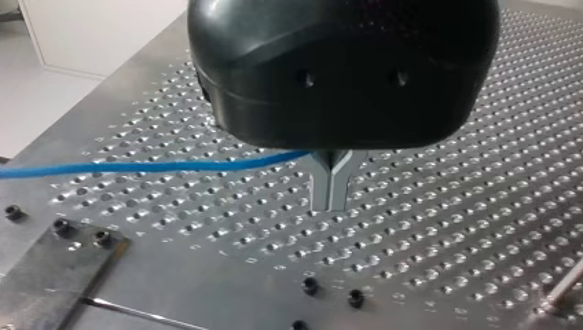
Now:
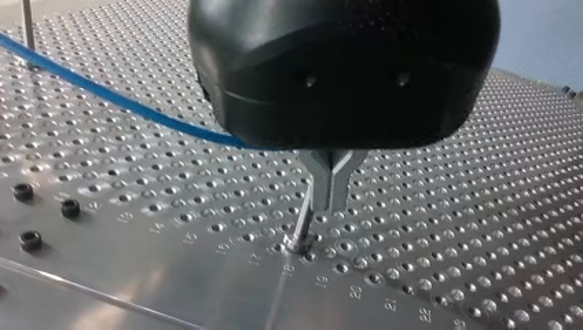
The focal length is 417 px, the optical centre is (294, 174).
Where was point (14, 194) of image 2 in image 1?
[304, 289]
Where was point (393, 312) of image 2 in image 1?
out of view
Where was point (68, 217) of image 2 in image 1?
[357, 307]
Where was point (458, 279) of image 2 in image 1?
out of view
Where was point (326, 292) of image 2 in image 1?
out of view
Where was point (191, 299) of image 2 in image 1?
out of view
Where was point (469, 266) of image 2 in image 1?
out of view
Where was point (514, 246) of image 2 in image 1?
out of view
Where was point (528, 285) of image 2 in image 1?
out of view
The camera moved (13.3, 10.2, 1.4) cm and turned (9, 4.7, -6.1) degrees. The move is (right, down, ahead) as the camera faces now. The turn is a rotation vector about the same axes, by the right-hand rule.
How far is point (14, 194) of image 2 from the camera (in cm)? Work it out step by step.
Same point in image 1: (304, 289)
Lens distortion: small
Corrected for the turn = (304, 289) rotated by (-9, -4.7, 6.1) degrees = (253, 362)
Parallax in x = 253 − 14 = 239 px
Pixels from centre = 253 − 294 = -41 px
Depth = (focal length × move right − pixels from centre × move ahead) / parallax = (417 × 13.3 − (-41) × 1.4) / 239 = (5546.1 − (-57.4)) / 239 = 5603.5 / 239 = 23.4 cm
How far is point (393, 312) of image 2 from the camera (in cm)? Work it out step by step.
Same point in image 1: out of view, so can't triangulate
Depth ≈ 22.9 cm
